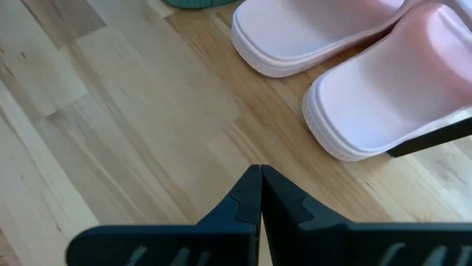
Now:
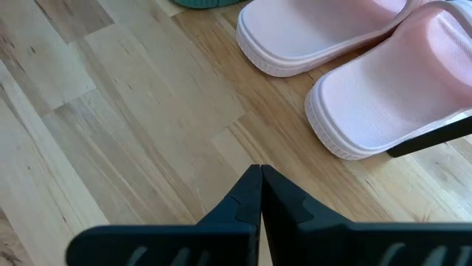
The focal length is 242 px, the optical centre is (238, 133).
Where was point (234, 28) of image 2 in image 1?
[229, 27]
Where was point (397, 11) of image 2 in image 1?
[396, 6]
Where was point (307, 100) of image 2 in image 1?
[304, 100]
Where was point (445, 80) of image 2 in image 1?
[446, 77]
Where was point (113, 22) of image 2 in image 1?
[105, 25]
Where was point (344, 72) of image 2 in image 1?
[342, 72]
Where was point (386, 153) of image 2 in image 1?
[386, 153]
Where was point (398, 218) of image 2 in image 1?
[399, 219]
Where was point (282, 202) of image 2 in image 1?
on the gripper
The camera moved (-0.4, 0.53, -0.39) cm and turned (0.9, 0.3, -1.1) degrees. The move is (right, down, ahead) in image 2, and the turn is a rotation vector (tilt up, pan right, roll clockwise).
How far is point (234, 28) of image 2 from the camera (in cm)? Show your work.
Same point in image 1: (229, 27)
Lens distortion: small
With the camera's turn undone = (229, 27) rotated by (-0.9, -0.3, 1.1) degrees = (230, 31)
Parallax in x = 230 - 234 = -4 px, too small to triangulate
Depth by eye ≈ 23.5 cm
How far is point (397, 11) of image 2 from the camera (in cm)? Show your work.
Same point in image 1: (396, 6)
Lens distortion: small
With the camera's turn undone = (396, 6) rotated by (-0.9, -0.3, 1.1) degrees = (395, 14)
Parallax in y = 14 - 11 = 3 px, too small to triangulate
Depth by eye ≈ 24.0 cm
